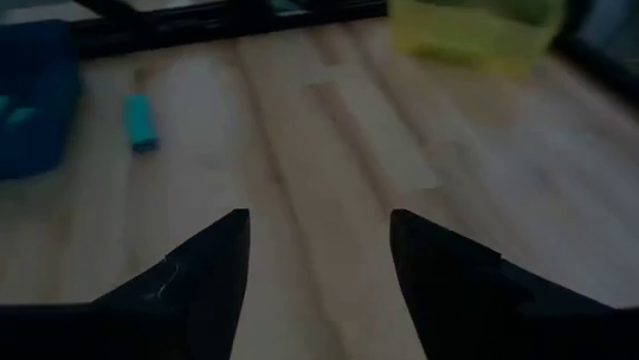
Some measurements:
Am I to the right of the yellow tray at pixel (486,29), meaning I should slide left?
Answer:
no
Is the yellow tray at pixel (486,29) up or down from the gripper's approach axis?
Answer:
up
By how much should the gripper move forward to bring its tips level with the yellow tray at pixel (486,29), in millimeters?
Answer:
roughly 358 millimeters
